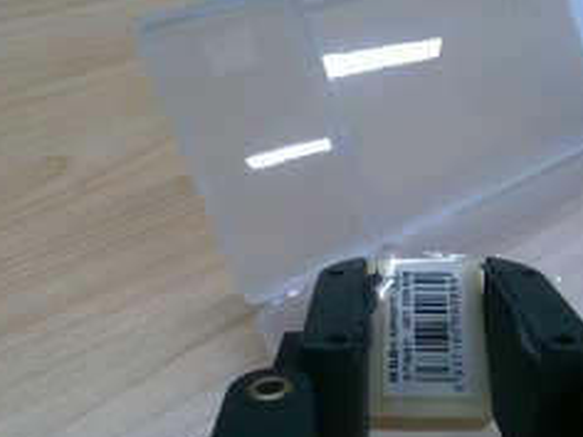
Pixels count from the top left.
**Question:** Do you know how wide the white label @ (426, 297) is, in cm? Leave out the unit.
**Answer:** 1.5

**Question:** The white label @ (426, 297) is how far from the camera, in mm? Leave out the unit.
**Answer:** 106

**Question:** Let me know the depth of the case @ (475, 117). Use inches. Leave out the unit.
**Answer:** 6.7

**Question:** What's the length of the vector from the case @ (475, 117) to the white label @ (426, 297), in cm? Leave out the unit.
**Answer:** 8.8

